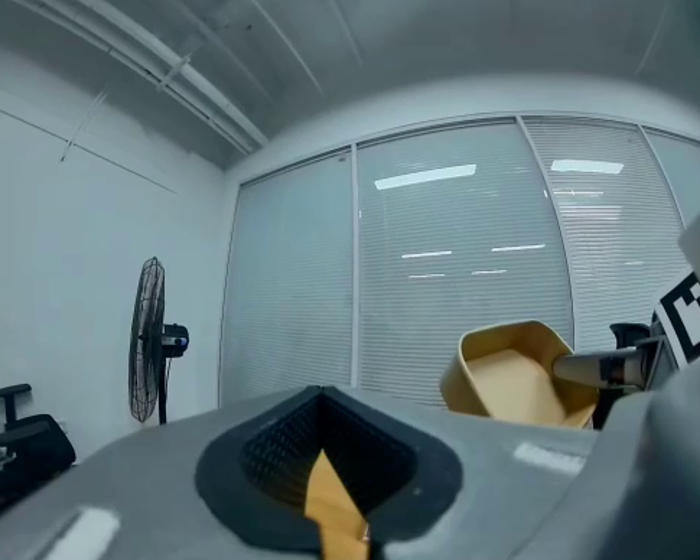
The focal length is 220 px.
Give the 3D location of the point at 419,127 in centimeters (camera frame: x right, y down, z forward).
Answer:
(44.2, -91.3, 115.7)

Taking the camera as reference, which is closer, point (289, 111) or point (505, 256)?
point (505, 256)

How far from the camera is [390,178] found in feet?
3.919

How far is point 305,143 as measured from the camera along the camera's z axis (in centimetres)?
144.5

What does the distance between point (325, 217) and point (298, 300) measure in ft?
1.750

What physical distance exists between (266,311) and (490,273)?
125.8 centimetres

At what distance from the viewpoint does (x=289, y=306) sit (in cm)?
126.1

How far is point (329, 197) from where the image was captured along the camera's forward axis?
51.34 inches

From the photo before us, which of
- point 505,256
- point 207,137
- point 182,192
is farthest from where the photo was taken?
point 207,137

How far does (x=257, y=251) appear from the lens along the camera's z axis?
4.661 feet

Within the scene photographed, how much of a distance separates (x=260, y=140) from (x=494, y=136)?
169.6 centimetres

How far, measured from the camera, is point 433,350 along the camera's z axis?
982 millimetres

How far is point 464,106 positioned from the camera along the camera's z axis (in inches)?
42.91

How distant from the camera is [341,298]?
1.166m

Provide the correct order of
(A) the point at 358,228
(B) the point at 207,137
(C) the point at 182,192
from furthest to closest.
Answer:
(B) the point at 207,137 → (C) the point at 182,192 → (A) the point at 358,228

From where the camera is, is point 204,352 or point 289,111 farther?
point 289,111

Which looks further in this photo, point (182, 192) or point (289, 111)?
point (289, 111)

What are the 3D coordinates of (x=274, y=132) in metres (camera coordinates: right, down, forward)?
(-0.612, -1.291, 1.594)

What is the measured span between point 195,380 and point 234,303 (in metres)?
0.667

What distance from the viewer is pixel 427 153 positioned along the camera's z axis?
3.758 ft

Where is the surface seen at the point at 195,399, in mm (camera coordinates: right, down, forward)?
(-1113, 899, 1245)

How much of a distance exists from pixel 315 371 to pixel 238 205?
1407 mm

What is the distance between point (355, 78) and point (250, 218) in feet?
4.726
